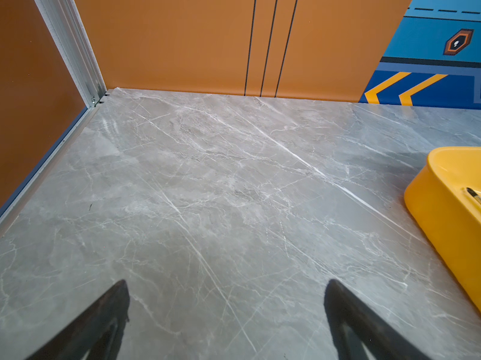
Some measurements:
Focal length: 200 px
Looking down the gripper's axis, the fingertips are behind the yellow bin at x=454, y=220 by 100 millimeters.
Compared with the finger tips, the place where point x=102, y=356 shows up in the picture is lower.
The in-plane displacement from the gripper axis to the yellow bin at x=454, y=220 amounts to 231 millimeters to the right and 41 millimeters down.
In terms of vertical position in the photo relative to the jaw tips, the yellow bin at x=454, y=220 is further up.
